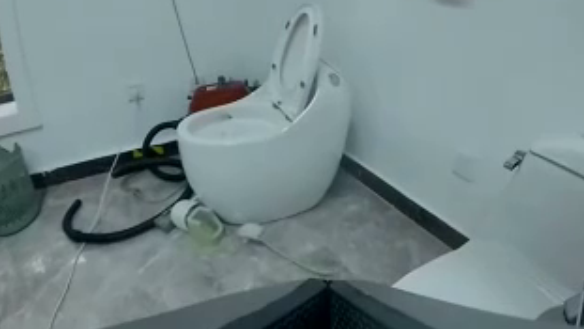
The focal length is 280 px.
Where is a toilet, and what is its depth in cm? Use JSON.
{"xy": [261, 155], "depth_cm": 96.1}
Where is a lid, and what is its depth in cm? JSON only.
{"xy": [292, 62], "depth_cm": 116.7}
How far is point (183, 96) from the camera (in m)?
1.532
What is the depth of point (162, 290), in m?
0.812
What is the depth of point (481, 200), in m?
0.943
